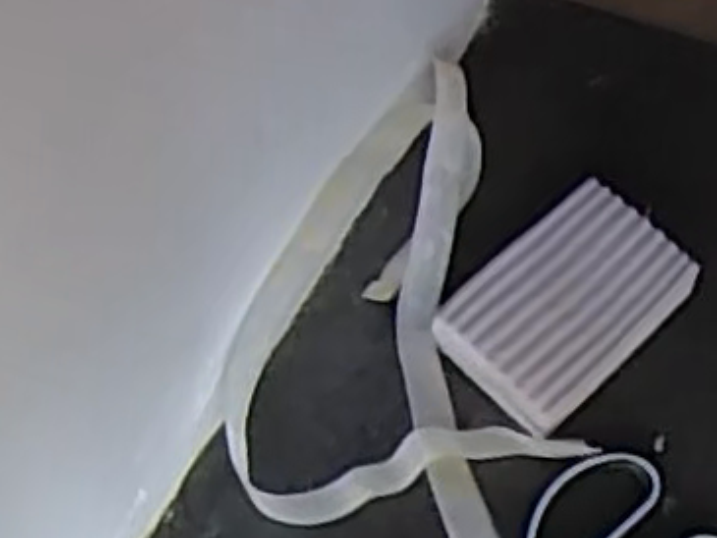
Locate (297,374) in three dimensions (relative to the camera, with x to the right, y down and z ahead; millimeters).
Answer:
(-28, 49, 606)

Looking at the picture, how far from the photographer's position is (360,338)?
61.1 centimetres

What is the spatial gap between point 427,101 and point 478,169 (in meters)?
0.044

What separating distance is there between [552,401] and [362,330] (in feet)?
0.316

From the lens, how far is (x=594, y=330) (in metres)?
0.586

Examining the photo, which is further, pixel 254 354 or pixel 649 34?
pixel 649 34

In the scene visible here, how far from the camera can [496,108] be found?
672mm

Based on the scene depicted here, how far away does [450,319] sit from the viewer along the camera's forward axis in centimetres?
58.4

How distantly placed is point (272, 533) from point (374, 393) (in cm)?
8.1

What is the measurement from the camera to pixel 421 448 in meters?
0.561

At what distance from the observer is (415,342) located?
0.601 metres

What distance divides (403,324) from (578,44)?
0.191m

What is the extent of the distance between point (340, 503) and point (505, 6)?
29.4cm

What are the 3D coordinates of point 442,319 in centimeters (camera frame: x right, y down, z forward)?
(3.8, 2.2, 58.6)

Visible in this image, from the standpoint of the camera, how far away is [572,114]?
67.4 cm

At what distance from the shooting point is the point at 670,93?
2.226 feet

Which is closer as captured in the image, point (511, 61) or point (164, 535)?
point (164, 535)

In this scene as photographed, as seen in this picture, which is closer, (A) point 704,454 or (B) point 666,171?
(A) point 704,454

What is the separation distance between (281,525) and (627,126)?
0.273 m

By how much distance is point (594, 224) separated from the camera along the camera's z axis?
60.4cm

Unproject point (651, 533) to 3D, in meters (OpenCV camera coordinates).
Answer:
(0.126, 0.114, 0.569)
